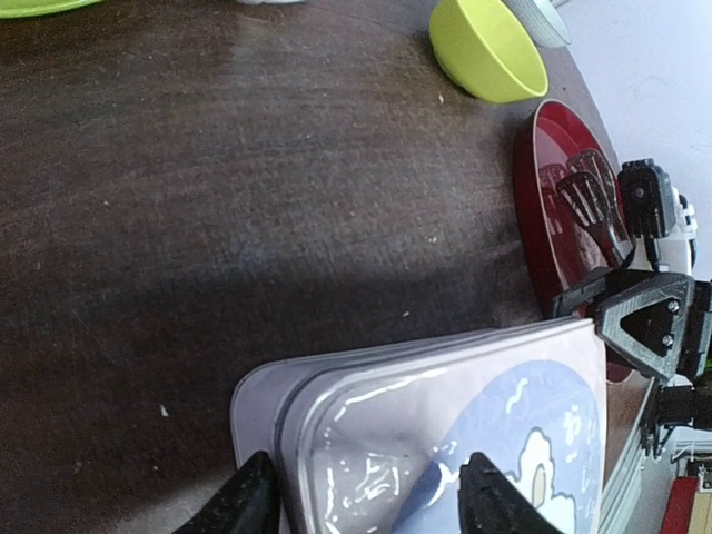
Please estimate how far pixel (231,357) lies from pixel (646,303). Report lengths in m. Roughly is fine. 0.21
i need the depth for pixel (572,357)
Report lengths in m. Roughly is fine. 0.15
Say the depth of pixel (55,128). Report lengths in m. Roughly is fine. 0.10
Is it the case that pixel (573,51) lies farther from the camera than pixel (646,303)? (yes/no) yes
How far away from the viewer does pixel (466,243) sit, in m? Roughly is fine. 0.23
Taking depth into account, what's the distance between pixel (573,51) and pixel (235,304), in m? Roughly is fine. 0.81
